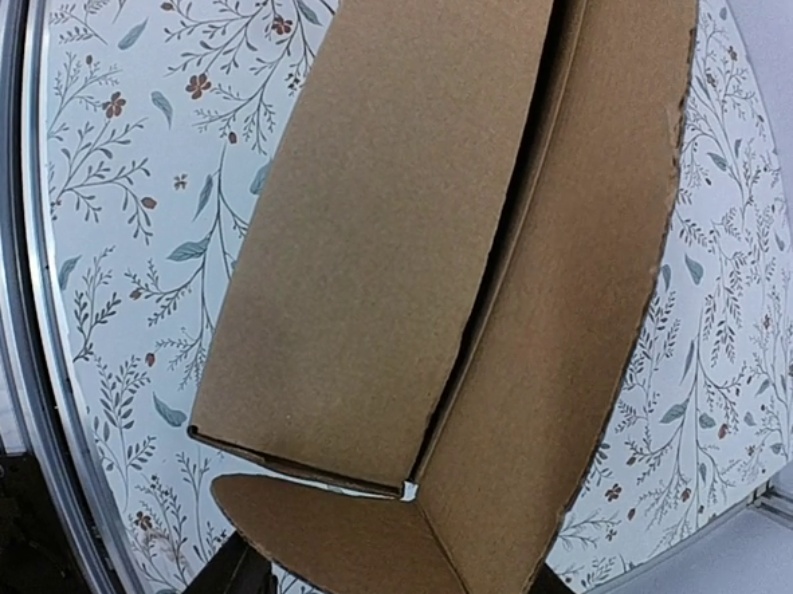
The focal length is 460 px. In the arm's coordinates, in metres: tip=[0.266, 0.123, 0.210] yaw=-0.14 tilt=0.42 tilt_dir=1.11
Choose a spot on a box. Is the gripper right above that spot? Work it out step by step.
Box: pixel (442, 284)
Going straight down, the gripper lands at: (360, 492)
Gap right in the image ≈ 0.022 m
Gap up in the image ≈ 0.054 m
Image right, in the arm's axes = (cos(yaw), sin(yaw)) = (cos(-0.14), sin(-0.14)) = (0.990, -0.140)
Image up, in the arm's axes = (-sin(yaw), cos(yaw)) = (0.140, 0.990)
Move = gap right · image right + gap up · image up = 0.022 · (0.990, -0.140) + 0.054 · (0.140, 0.990) = (0.029, 0.050) m
Goal = tip + move = (0.266, 0.123) + (0.029, 0.050) = (0.295, 0.173) m
Distance to move = √(0.029² + 0.050²) = 0.058 m
Lined up (within 0.02 m)? 0.058 ≥ 0.02, so no
